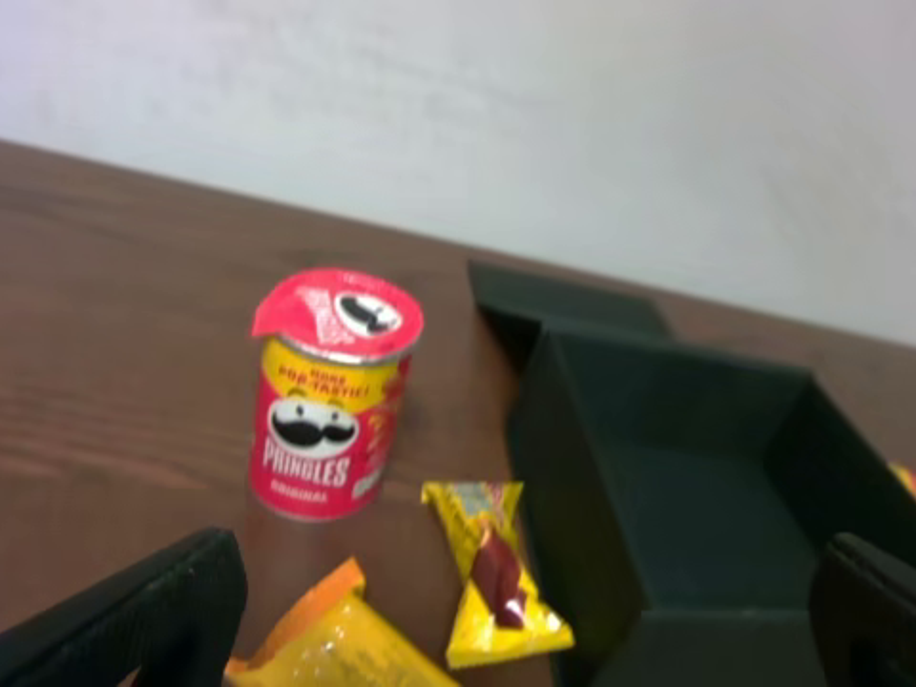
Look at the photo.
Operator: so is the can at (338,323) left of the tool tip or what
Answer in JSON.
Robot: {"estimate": true}
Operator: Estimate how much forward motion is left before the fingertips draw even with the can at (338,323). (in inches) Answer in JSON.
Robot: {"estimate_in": 6.7}
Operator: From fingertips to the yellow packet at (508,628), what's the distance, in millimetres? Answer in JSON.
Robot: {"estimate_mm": 181}
